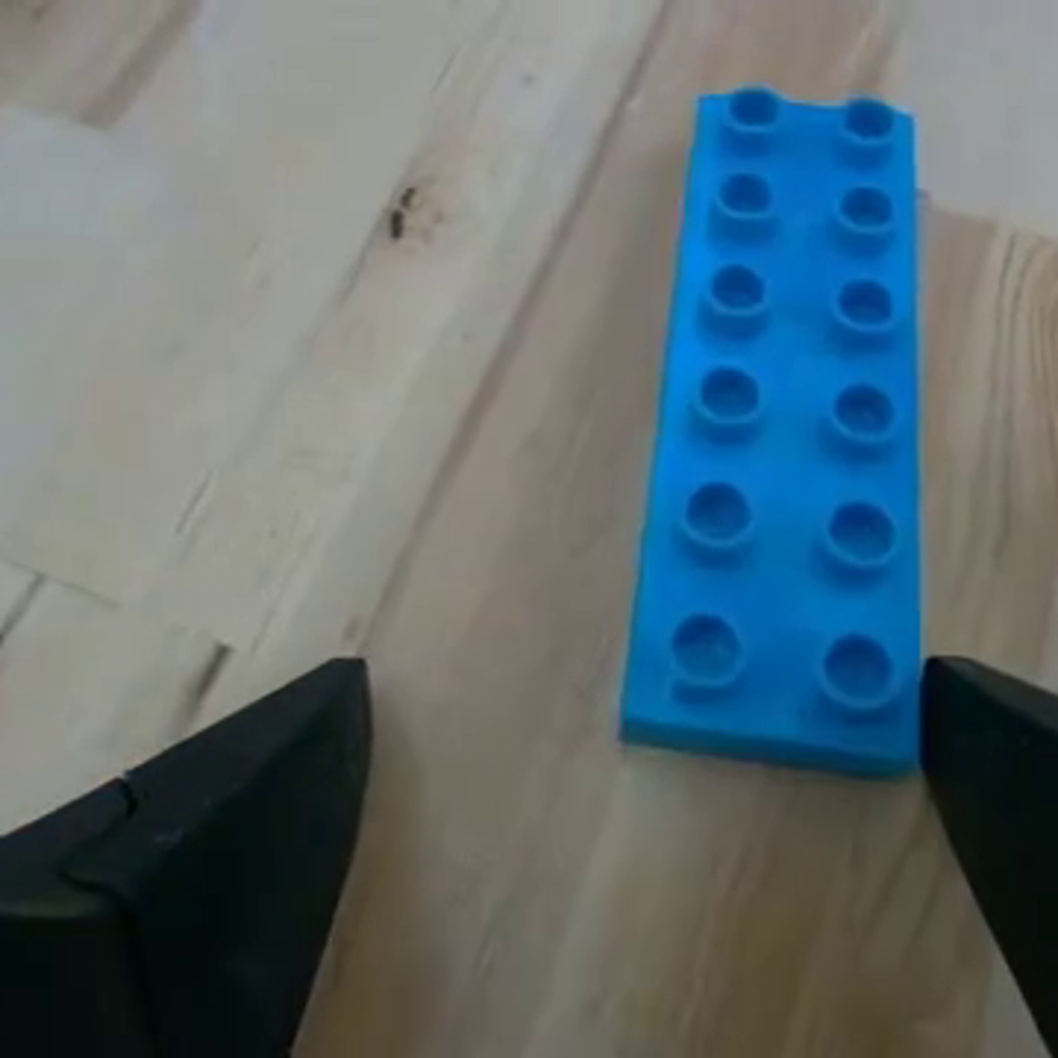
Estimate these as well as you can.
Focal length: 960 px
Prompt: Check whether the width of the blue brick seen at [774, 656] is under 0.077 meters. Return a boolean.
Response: true

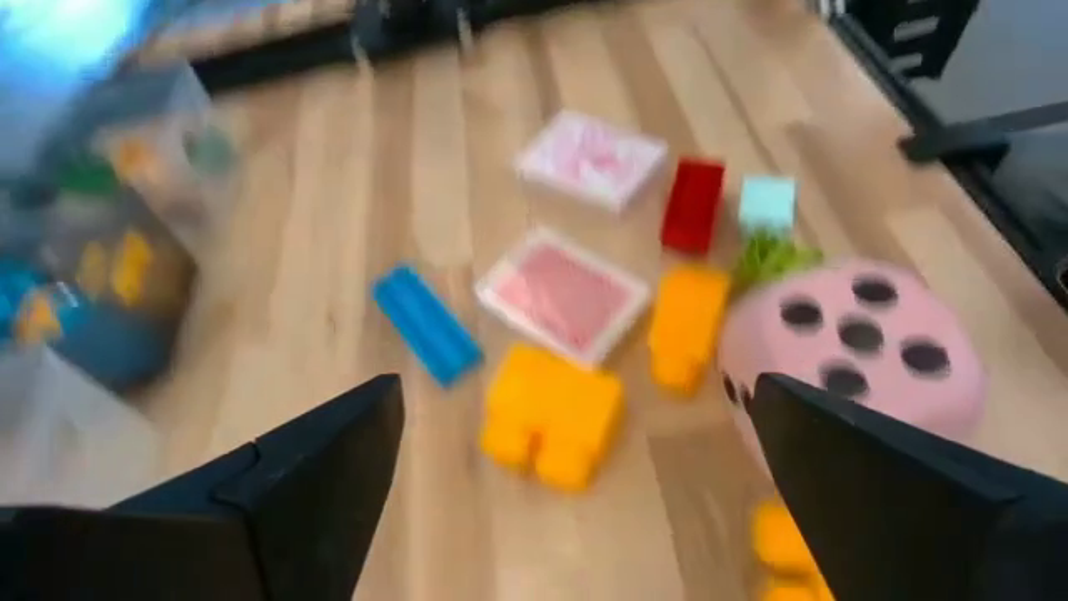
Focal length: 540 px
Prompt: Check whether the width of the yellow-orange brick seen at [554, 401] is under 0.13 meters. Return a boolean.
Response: true

